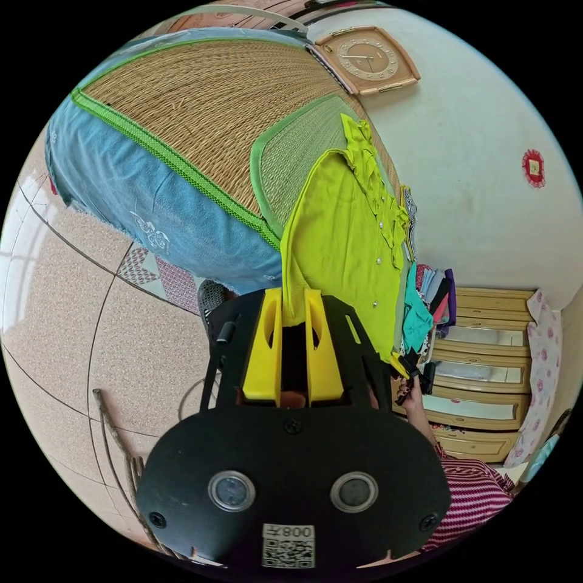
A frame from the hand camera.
front-most of point (152, 314), point (411, 266) = point (152, 314)
point (323, 354) depth (from camera) = 77 mm
point-to-point distance point (435, 241)–point (368, 272) = 1419 mm
real distance point (152, 314) to point (323, 354) = 755 mm
point (194, 227)–point (176, 183) distance = 56 mm
distance camera to point (435, 241) = 1189 mm
